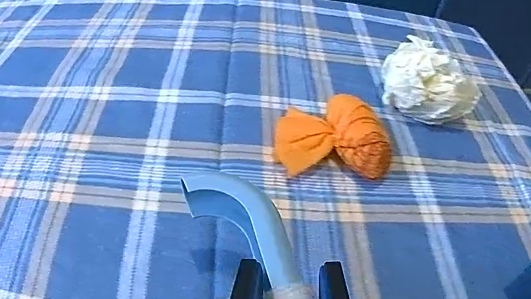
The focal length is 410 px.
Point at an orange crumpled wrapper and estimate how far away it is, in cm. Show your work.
Pixel: (336, 141)
Opposite edges: (274, 135), (389, 137)
Apparent size = sqrt((389 - 274)^2 + (137 - 135)^2) = 115 px
Physical size ≈ 6.5 cm
Depth = focal length * physical size / apparent size = 410 * 6.5 / 115 = 23.2 cm
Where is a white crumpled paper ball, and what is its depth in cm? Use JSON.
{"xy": [429, 81], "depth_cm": 25.2}
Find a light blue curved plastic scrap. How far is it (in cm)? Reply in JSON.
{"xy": [248, 223], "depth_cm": 13.6}
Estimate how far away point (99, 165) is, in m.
0.205
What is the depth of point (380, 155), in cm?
21.7
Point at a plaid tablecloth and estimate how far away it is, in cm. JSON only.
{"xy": [40, 178], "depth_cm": 19.2}
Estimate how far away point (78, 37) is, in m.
0.289
